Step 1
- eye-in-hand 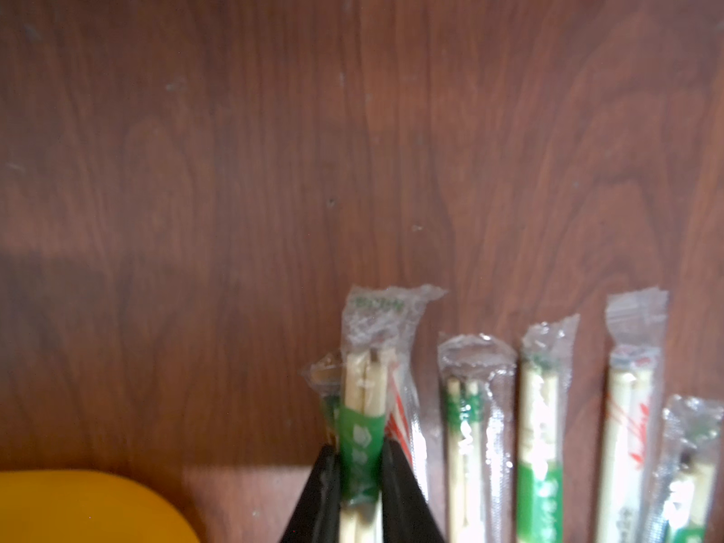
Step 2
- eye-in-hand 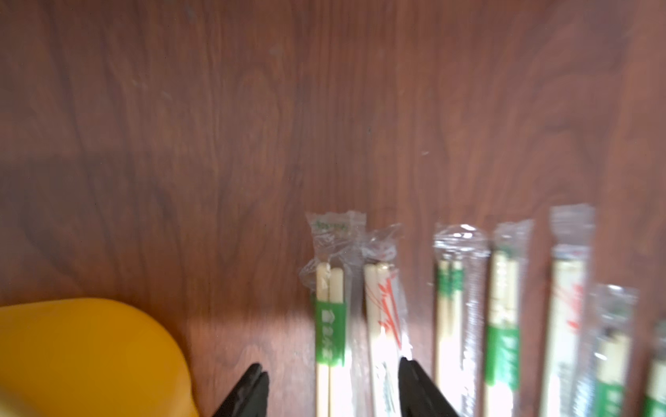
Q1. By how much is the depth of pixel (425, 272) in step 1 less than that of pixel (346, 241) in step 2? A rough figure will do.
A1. 3cm.

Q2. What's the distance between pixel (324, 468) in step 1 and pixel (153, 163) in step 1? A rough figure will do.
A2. About 9cm.

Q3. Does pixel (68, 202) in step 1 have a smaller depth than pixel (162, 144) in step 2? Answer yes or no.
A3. Yes.

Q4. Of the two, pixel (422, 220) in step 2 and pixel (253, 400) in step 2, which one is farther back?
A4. Pixel (422, 220) in step 2.

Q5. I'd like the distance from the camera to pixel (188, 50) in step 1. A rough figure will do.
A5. About 8cm.

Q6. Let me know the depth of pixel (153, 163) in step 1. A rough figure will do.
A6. About 8cm.

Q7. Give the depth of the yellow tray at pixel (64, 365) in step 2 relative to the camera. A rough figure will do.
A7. About 9cm.

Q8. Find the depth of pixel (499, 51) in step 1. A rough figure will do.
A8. About 8cm.

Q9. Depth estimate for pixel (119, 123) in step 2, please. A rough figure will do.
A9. About 12cm.

